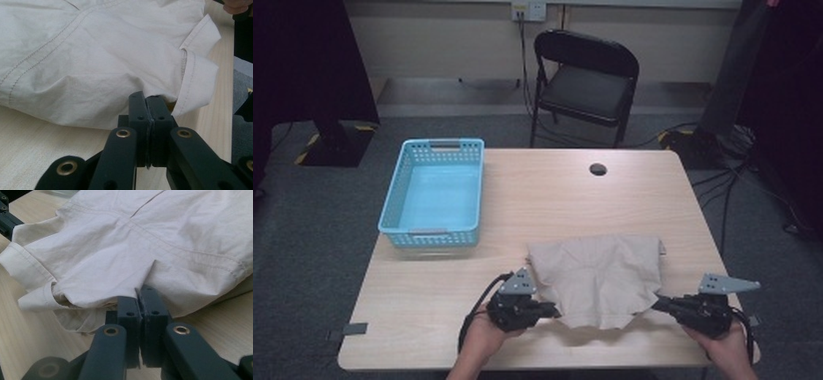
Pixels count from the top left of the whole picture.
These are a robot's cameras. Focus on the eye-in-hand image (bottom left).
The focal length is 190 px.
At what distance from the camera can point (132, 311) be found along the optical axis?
0.08m

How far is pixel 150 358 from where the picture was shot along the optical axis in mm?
80

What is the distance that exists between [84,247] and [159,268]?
3.50 inches

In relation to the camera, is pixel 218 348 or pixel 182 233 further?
pixel 182 233

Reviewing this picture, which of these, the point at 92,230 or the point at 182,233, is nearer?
the point at 182,233

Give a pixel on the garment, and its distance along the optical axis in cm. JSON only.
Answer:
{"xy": [159, 232], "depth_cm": 18.7}

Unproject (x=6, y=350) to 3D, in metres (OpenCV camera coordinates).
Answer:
(-0.116, 0.063, 0.178)

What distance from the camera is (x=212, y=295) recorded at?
117mm

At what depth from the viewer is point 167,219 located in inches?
7.69

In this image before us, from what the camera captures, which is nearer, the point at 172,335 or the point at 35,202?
the point at 172,335

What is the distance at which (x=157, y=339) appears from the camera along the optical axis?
0.258 ft

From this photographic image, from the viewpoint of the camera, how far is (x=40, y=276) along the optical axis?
18.3cm

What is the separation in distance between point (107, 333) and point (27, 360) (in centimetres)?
13.3

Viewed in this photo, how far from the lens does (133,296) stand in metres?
0.10

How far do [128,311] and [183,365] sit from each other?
0.03 m

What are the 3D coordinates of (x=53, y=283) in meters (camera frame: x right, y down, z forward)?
(-0.064, -0.002, 0.165)

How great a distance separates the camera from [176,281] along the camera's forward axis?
0.13m

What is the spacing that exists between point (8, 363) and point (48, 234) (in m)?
0.15
